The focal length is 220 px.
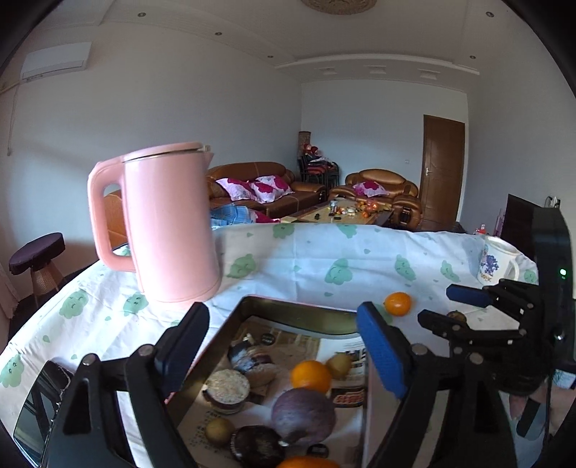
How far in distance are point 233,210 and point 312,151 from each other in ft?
10.34

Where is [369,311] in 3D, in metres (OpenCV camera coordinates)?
(0.045, 0.034, 0.104)

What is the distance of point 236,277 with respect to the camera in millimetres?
377

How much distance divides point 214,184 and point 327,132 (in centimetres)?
293.2

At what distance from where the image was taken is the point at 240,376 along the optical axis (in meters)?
0.16

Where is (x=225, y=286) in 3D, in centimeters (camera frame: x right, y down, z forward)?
(-9.4, 6.6, 35.5)

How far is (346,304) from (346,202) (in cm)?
227.8

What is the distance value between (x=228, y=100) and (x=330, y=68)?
2084 millimetres

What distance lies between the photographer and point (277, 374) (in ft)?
0.65

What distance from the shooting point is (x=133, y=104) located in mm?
1569

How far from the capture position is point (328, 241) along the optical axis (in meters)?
0.43

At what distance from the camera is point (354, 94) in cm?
351.7

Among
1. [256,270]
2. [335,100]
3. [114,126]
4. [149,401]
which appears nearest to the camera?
[149,401]

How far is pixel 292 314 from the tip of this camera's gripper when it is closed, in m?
0.13

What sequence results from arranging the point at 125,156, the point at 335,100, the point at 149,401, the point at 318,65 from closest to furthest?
the point at 149,401 → the point at 125,156 → the point at 318,65 → the point at 335,100

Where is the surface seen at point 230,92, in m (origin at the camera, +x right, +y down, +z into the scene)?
(-0.754, -2.266, 2.602)

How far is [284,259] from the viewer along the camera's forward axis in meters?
0.41

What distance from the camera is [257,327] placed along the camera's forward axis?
0.852 feet

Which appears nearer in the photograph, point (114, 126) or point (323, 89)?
point (114, 126)

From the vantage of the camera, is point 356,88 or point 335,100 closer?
point 356,88

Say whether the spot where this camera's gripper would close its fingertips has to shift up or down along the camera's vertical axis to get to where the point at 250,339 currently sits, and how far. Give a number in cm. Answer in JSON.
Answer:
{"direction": "down", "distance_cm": 5.8}

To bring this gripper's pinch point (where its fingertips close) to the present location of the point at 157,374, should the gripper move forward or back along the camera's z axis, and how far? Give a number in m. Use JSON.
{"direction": "back", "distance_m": 0.067}

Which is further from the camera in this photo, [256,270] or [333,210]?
[333,210]

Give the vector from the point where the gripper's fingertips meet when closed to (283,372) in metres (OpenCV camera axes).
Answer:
(0.002, 0.097, 0.072)

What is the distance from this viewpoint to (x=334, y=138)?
405.1 cm

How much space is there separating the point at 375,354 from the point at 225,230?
0.40 meters

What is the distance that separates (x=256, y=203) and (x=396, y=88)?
3716 mm
